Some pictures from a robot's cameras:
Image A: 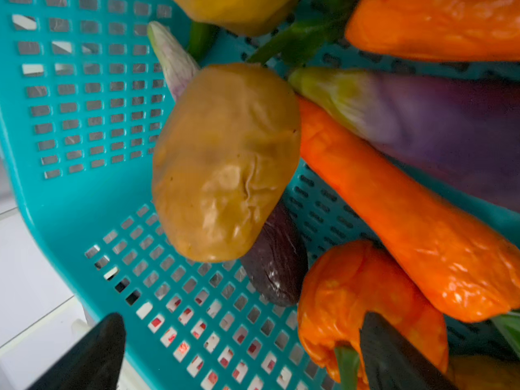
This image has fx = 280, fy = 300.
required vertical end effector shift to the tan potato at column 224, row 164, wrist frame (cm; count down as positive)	-4.2
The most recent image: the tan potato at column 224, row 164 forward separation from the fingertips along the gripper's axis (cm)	3.4
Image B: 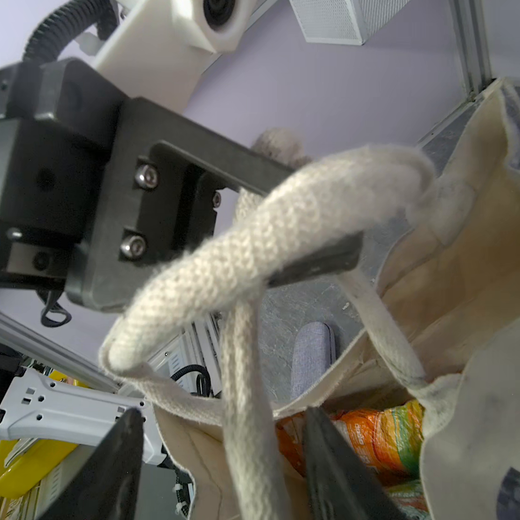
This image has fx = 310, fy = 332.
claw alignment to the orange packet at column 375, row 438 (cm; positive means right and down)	13.5, 17.4
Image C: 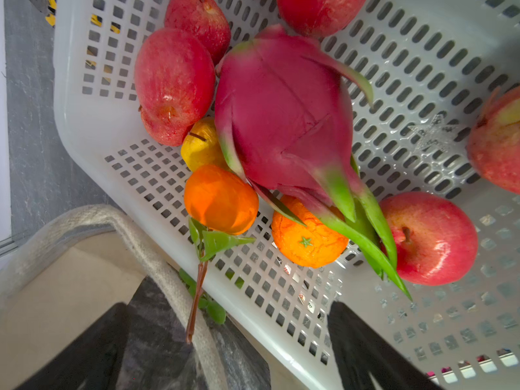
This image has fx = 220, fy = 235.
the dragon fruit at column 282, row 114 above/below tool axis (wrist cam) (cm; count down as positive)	-6.6
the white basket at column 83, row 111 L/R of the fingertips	left
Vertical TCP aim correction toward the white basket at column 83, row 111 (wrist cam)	up
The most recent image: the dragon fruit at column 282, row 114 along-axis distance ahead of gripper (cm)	6.6
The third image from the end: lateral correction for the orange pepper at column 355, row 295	right
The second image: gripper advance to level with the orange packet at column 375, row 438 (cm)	11.0
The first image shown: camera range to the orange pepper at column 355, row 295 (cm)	11.9
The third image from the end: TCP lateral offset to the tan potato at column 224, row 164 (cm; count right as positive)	-0.5
